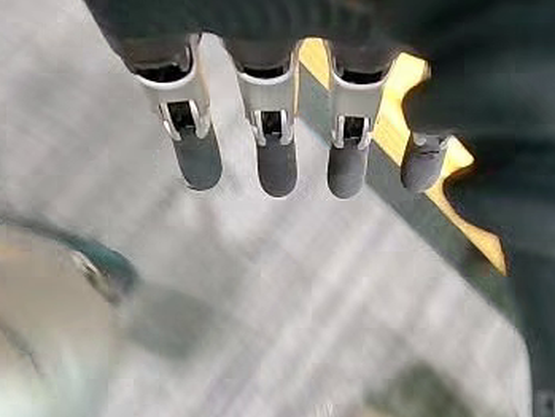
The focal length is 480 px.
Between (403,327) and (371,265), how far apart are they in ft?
0.32

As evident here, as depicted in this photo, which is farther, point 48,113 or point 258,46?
point 48,113

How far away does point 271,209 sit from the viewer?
574mm

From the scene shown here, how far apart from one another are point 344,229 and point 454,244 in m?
0.17

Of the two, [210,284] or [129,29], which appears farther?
[210,284]

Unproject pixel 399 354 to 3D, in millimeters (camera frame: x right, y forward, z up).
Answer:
(163, 607, -194)

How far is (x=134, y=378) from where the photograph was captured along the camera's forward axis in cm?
50.9

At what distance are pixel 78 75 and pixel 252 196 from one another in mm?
213

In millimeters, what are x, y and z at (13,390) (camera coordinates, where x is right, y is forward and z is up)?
(-87, 162, -61)

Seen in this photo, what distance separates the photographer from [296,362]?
1.846 ft

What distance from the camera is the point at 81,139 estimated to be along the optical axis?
525mm

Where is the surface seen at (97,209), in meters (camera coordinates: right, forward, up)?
(-0.184, 0.520, -0.003)

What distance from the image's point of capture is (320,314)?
1.897 feet

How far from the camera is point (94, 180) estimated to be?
1.716 feet

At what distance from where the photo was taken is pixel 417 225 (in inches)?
24.94

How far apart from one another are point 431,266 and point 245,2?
0.60 meters

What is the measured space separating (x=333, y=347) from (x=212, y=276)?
0.18 metres

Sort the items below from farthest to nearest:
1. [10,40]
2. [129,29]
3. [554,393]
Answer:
[10,40]
[129,29]
[554,393]

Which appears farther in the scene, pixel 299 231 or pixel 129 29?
pixel 299 231

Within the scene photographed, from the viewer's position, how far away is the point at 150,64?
121 millimetres

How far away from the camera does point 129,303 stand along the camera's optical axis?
20.31 inches

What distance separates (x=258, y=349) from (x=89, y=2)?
0.50 m

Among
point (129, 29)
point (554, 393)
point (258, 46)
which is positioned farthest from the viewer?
point (258, 46)
